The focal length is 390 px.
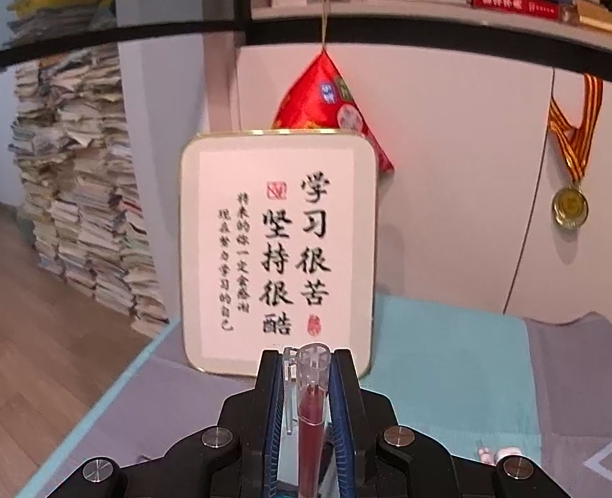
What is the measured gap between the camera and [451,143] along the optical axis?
54.3 centimetres

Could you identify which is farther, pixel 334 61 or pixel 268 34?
pixel 268 34

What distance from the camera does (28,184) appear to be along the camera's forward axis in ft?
4.050

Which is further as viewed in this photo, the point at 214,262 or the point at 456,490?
the point at 214,262

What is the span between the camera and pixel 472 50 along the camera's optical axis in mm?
478

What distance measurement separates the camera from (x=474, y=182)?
1.822 ft

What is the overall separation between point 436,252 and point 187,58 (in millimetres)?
538

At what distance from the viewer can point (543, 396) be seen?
0.333 metres

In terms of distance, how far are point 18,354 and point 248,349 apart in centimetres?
119.2

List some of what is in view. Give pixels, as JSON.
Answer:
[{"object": "red pen", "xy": [309, 437]}]

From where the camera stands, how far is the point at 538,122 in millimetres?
469

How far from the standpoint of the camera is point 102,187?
1014 millimetres

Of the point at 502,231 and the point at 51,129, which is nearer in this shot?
the point at 502,231

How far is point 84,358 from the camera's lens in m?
1.069

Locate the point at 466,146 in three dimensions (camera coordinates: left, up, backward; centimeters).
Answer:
(-23.8, 15.2, -53.5)

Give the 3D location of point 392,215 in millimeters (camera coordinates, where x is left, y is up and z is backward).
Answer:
(-144, 56, -640)

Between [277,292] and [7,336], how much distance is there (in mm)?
1359

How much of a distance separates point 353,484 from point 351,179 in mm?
312
